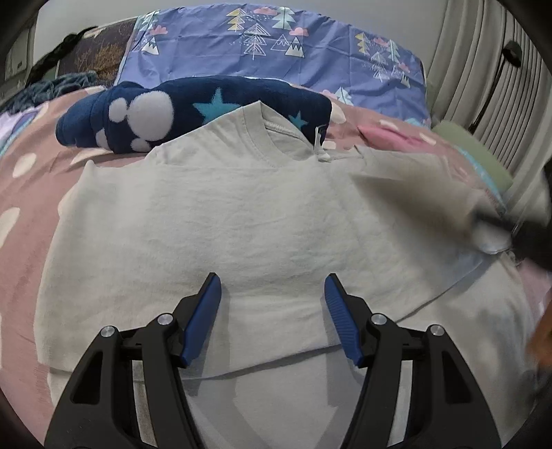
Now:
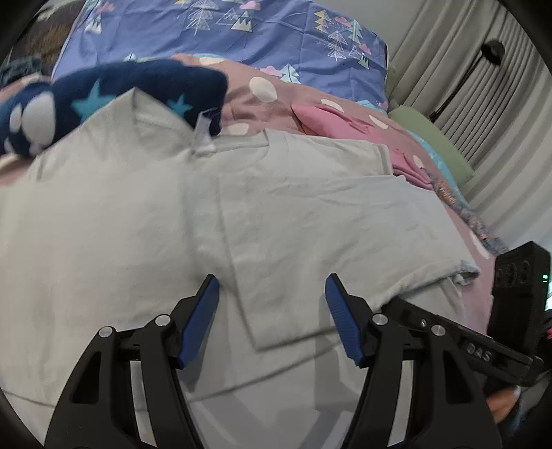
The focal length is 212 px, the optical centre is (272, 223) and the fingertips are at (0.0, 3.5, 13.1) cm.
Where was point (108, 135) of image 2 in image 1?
[239, 136]
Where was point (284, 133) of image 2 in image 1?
[370, 148]
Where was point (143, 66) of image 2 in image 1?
[256, 82]
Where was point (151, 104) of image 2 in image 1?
[276, 115]
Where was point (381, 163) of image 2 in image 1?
[445, 172]
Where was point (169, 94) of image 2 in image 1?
[288, 110]
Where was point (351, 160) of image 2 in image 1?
[424, 170]
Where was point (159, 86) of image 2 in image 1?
[279, 102]
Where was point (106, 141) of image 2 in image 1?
[239, 141]
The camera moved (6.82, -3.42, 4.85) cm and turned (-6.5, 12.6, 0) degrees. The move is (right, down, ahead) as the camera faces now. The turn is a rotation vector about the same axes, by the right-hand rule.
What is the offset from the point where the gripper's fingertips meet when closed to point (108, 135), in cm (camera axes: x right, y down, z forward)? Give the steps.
Same point in image 1: (239, 136)
Lens distortion: too large to triangulate
Estimated depth ≈ 12.9 cm
Right of the camera ≈ -14.2 cm
Down from the camera ≈ -7.6 cm
From the fingertips = (right, down, depth) - fingertips = (-14.2, -7.6, 12.9) - (0.0, 3.5, 13.1) = (-14.2, -11.1, -0.2) cm
Between the fingers? no
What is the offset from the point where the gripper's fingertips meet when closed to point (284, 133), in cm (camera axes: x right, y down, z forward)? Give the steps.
Same point in image 1: (370, 148)
Lens distortion: too large to triangulate
Estimated depth ≈ 23.7 cm
Right of the camera ≈ 1.3 cm
Down from the camera ≈ -10.8 cm
From the fingertips = (right, down, depth) - fingertips = (1.3, -10.8, 23.7) - (0.0, 3.5, 13.1) = (1.3, -14.3, 10.6) cm
Between the fingers? no
